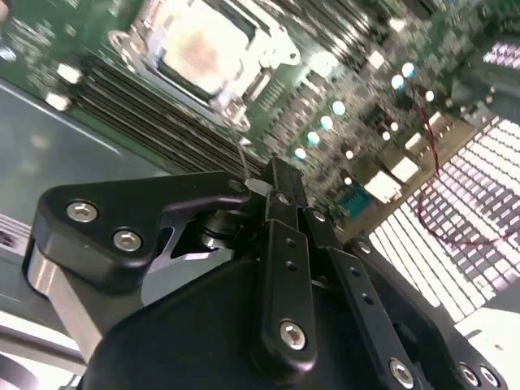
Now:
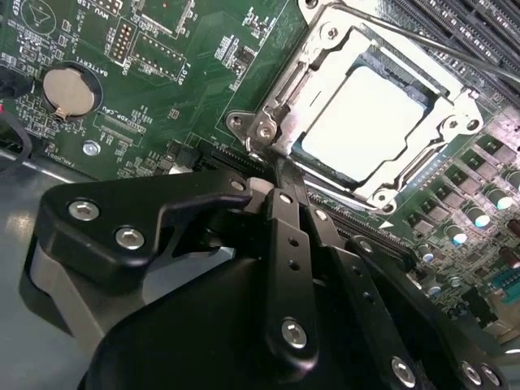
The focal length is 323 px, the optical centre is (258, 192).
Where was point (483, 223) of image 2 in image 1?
[314, 140]
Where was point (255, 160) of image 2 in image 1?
[132, 73]
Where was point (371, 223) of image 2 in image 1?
[232, 138]
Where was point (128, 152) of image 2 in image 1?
[36, 60]
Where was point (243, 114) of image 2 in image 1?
[122, 34]
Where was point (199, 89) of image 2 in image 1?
[88, 12]
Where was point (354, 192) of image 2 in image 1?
[211, 106]
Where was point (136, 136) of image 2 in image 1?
[42, 47]
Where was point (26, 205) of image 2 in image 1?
out of view
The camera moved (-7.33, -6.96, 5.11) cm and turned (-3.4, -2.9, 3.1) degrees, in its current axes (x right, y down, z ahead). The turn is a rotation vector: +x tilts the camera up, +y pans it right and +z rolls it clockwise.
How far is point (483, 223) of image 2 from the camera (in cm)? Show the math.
Same point in image 1: (314, 140)
Lens distortion: small
Corrected for the turn = (314, 140) rotated by (3.4, 2.9, -3.1) degrees = (328, 116)
Shift in x = 328 - 483 = -155 px
Pixels from centre = 328 - 258 = 70 px
Depth = (focal length × move right - pixels from centre × move ahead) / shift = (323 × (-7.33) - 70 × 5.11) / (-155) = (-2367.59 - 357.7) / (-155) = -2725.29 / (-155) = 17.6 cm
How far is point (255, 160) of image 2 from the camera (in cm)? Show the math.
Same point in image 1: (132, 73)
Lens distortion: small
Corrected for the turn = (132, 73) rotated by (3.4, 2.9, -3.1) degrees = (141, 60)
Shift in x = 141 - 255 = -114 px
Pixels from centre = 141 - 258 = -117 px
Depth = (focal length × move right - pixels from centre × move ahead) / shift = (323 × (-7.33) - (-117) × 5.11) / (-114) = (-2367.59 - (-597.87)) / (-114) = -1769.72 / (-114) = 15.5 cm
